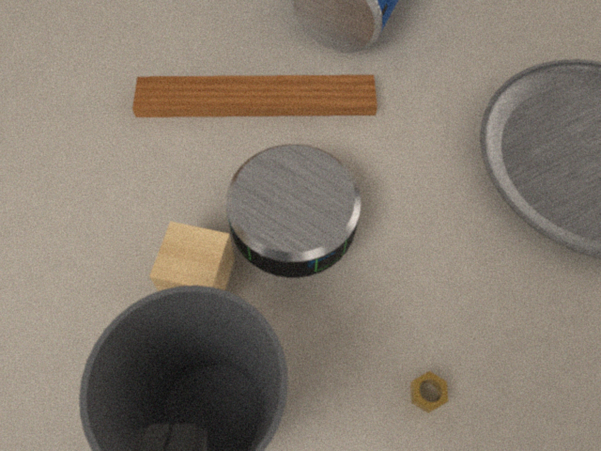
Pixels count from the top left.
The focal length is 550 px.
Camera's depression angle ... 63°
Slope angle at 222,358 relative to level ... 82°
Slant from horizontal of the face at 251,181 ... 0°
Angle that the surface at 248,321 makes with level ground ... 82°
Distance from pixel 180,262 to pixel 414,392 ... 154 millimeters
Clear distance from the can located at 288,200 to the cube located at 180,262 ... 4 millimeters
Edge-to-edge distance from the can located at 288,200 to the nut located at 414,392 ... 86 millimeters
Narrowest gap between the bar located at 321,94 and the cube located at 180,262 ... 107 millimeters
